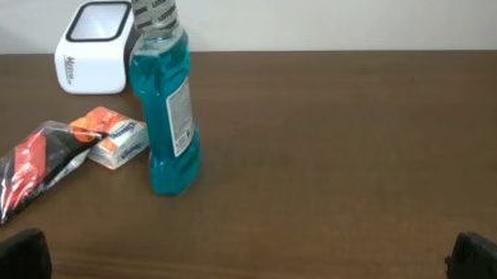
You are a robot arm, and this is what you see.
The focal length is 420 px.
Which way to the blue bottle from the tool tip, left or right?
left
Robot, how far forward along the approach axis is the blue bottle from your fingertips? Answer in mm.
209 millimeters
